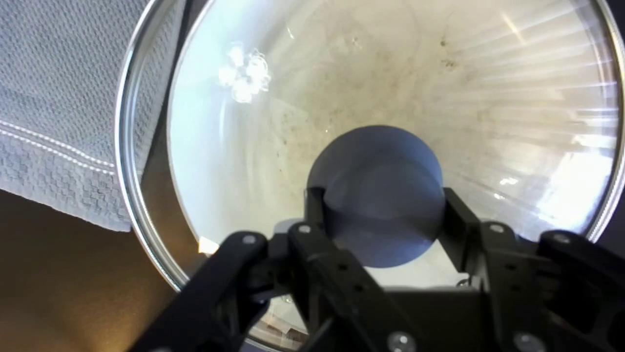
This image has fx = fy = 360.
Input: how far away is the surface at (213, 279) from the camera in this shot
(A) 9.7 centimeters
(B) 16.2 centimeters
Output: A
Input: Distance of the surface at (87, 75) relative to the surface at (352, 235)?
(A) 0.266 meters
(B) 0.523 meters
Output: A
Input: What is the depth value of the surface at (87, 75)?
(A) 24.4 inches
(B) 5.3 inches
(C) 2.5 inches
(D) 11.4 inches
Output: D
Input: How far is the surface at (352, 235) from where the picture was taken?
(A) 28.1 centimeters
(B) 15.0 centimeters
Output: B
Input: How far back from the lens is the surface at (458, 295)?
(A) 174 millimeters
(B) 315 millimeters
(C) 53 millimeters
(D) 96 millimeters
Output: D
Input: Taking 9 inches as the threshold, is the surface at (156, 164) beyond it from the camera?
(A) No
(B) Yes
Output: B
